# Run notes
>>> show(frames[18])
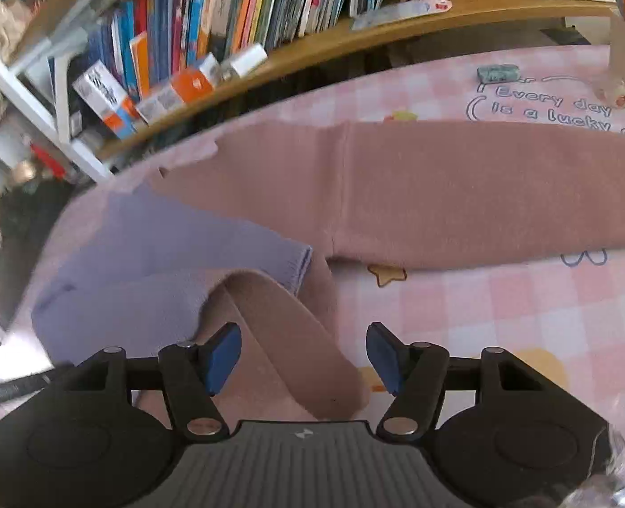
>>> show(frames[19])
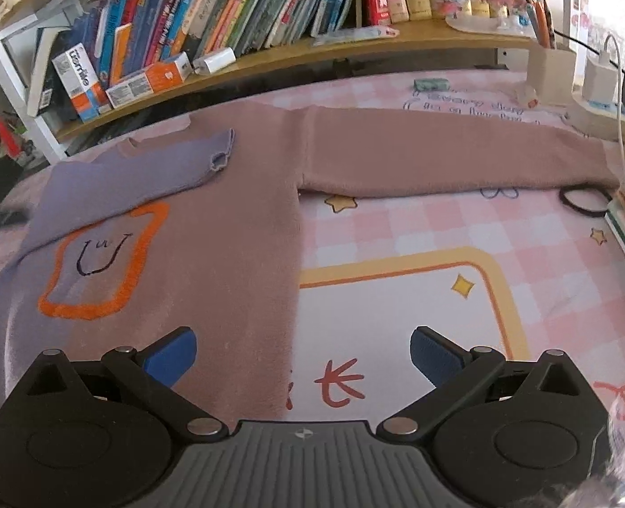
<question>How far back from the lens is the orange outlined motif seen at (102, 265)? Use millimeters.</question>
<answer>The depth is 255 millimeters.</answer>
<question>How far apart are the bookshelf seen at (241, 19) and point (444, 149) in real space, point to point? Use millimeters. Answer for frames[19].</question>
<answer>Roughly 378 millimeters.</answer>
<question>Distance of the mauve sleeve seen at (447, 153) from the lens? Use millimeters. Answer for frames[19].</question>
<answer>Approximately 257 millimeters.</answer>
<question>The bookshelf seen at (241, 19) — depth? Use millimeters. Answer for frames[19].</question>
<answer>Somewhere near 412 millimeters.</answer>
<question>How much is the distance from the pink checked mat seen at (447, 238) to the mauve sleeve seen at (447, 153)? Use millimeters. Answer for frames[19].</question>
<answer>Around 90 millimeters, point to point.</answer>
